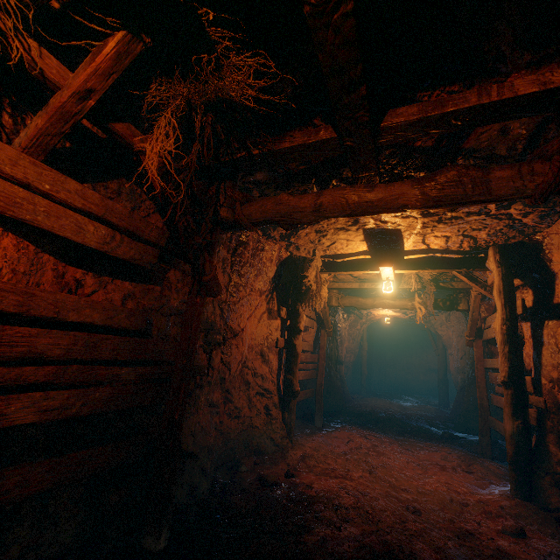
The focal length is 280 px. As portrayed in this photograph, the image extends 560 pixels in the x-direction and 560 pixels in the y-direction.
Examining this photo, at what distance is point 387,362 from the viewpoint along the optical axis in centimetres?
2094

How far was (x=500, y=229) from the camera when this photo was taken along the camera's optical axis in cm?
501

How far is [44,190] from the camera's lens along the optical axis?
7.39 ft

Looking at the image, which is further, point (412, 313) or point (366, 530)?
point (412, 313)

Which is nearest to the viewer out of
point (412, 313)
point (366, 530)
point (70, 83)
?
point (70, 83)

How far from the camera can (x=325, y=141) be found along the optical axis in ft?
9.24

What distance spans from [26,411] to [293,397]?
4995 mm

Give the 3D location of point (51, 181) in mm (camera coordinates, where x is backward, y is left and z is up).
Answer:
(-2293, 1874, 806)

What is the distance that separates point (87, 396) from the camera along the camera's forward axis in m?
2.55

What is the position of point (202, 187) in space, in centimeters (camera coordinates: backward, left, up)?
(-363, 100, 120)

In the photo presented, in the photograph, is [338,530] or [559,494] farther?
[559,494]

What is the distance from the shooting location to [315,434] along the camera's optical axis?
7.43 metres

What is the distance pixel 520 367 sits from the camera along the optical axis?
4863mm

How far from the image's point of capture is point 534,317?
199 inches

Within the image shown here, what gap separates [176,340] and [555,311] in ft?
19.8

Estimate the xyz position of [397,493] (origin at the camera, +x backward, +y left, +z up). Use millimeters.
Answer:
(-4578, -1924, -3498)

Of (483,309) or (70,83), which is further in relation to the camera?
(483,309)

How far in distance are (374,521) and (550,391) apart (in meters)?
3.45

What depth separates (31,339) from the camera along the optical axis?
2.18 metres

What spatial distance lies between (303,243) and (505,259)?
12.8 ft

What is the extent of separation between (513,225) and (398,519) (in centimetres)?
488

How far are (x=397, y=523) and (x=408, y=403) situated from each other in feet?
41.2

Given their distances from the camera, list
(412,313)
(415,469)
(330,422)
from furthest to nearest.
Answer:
(412,313) → (330,422) → (415,469)
